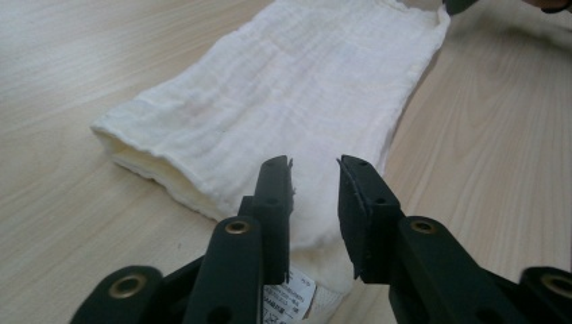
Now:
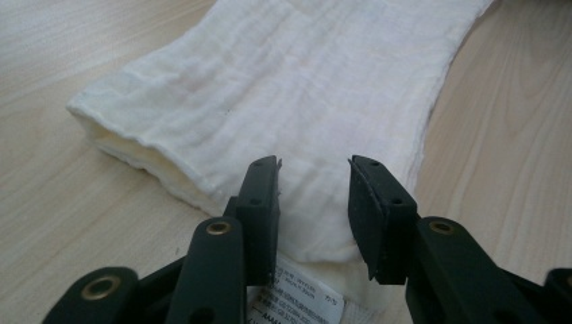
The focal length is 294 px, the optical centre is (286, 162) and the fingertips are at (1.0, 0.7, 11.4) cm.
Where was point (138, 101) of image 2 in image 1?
[150, 122]
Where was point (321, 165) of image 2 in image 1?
[300, 176]
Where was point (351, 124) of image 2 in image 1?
[325, 145]
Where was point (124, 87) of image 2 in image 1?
[140, 111]
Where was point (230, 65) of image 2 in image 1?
[225, 95]
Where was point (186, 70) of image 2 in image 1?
[190, 99]
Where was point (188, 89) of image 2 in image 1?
[190, 114]
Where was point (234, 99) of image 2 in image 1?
[228, 122]
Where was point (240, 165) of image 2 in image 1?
[234, 172]
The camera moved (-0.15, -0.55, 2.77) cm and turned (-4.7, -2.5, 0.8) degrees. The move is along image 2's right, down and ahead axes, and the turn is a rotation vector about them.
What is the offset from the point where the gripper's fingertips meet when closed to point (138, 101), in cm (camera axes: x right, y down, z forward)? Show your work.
Same point in image 1: (150, 122)
Lens distortion: small
With the camera's turn undone = (150, 122) rotated by (4.7, 2.5, -0.8) degrees = (163, 100)
Parallax in x = 163 - 138 = 25 px
Pixels from centre = 163 - 286 = -123 px
Depth = (focal length * move right - pixels from centre * move ahead) / parallax = (294 * (-0.15) - (-123) * 2.77) / 25 = (-44.1 - (-340.71)) / 25 = 296.61 / 25 = 11.9 cm
Right of the camera = (x - centre x) * depth / focal length = (138 - 286) * 11.9 / 294 = -6.0 cm
Down from the camera = (y - centre y) * depth / focal length = (101 - 162) * 11.9 / 294 = -2.5 cm
Offset = (right, down, depth) - fingertips = (-6.0, -2.5, 11.9) - (1.0, 0.7, 11.4) = (-7.0, -3.2, 0.5) cm
Between the fingers? no
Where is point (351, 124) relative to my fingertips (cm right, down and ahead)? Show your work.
Same point in image 1: (325, 145)
Lens distortion: small
With the camera's turn undone = (325, 145) rotated by (4.7, 2.5, -0.8) degrees = (338, 120)
Parallax in x = 338 - 351 = -13 px
Pixels from centre = 338 - 286 = 52 px
Depth = (focal length * move right - pixels from centre * move ahead) / parallax = (294 * (-0.15) - 52 * 2.77) / (-13) = (-44.1 - 144.04) / (-13) = -188.14 / (-13) = 14.5 cm
Right of the camera = (x - centre x) * depth / focal length = (351 - 286) * 14.5 / 294 = 3.2 cm
Down from the camera = (y - centre y) * depth / focal length = (124 - 162) * 14.5 / 294 = -1.9 cm
Offset = (right, down, depth) - fingertips = (3.2, -1.9, 14.5) - (1.0, 0.7, 11.4) = (2.2, -2.6, 3.1) cm
Between the fingers? no
